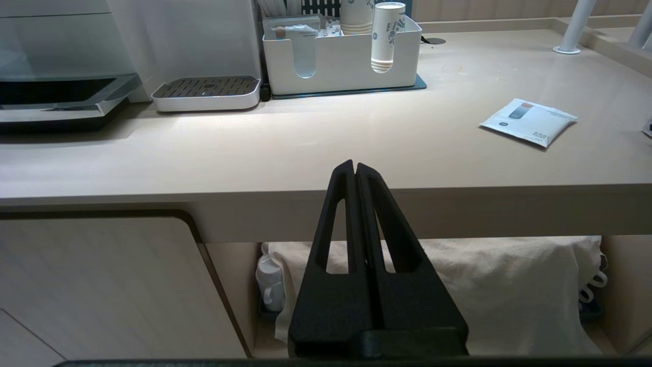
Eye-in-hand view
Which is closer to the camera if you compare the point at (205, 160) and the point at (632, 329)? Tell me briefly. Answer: That's the point at (205, 160).
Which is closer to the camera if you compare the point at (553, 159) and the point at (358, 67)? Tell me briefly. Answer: That's the point at (553, 159).
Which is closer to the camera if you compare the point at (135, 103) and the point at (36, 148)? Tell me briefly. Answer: That's the point at (36, 148).
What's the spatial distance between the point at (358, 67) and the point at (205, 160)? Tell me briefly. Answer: Looks like 32.2 centimetres.
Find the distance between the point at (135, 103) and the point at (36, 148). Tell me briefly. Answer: I get 17.5 centimetres.
